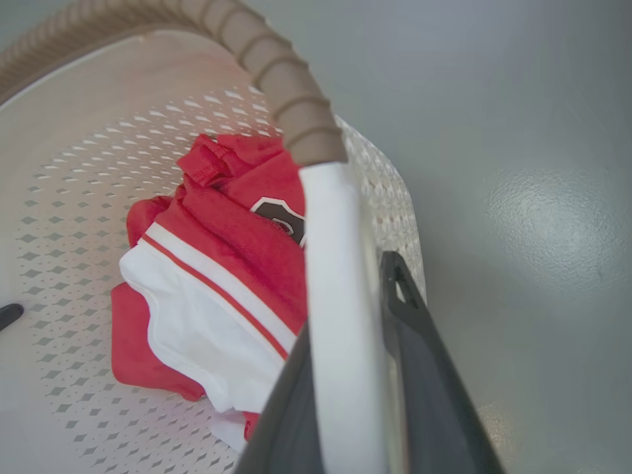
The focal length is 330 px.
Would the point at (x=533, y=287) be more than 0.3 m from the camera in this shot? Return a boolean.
false

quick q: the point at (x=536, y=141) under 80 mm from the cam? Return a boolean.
false

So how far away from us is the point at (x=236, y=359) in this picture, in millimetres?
It's 178 mm away.

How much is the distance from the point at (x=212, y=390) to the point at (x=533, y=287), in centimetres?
Approximately 19.6 cm.

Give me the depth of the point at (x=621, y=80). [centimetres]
It's about 13.8 cm away.

